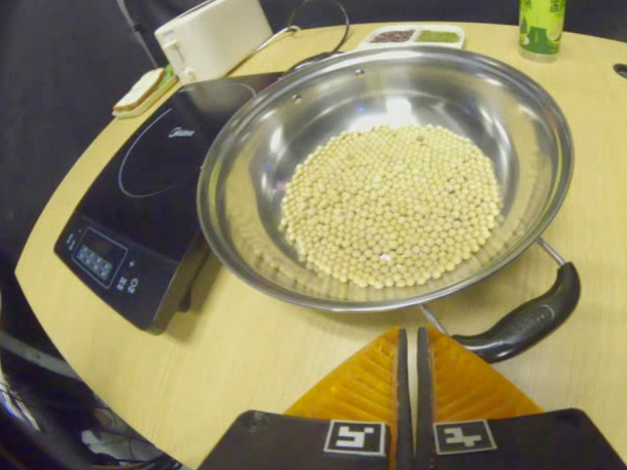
Input: Going by depth from the camera, is point (346, 399) the nearer one relative to point (569, 374)? Answer yes or no.
Output: yes
Input: Going by depth from the camera, is point (169, 212) the nearer one relative to point (258, 269)? Answer yes or no.
Output: no
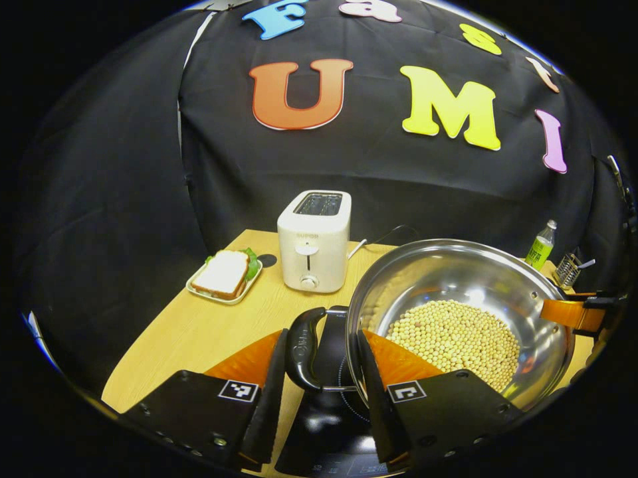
Input: Going by depth from the camera, is point (286, 356) the nearer one relative to point (312, 168)? Answer yes or no.
Output: yes
Input: Going by depth from the camera, is point (296, 253) the nearer one relative to point (276, 346)? Answer yes or no.
Output: no
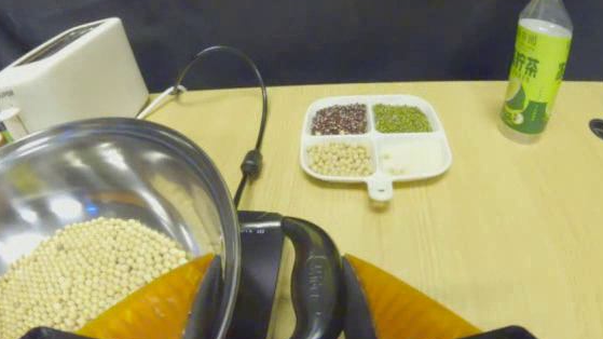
Input: Going by depth from the camera, is point (536, 3) the nearer one relative to point (169, 109)? Answer yes or no.
Output: yes
Input: Going by depth from the camera, is point (382, 0) the nearer one relative to point (395, 192)? Answer yes or no.
Output: no
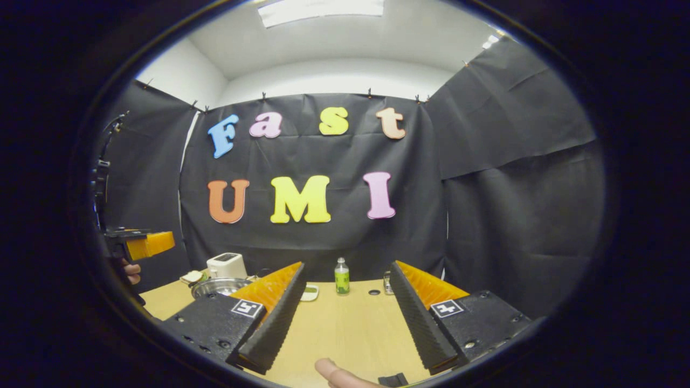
Input: Going by depth from the camera, is point (362, 172) the nearer one relative to point (300, 324)? Answer yes or no.
Output: no
Input: Going by depth from the camera, is point (339, 121) the nearer one relative to point (325, 310)? Answer yes or no.
Output: no
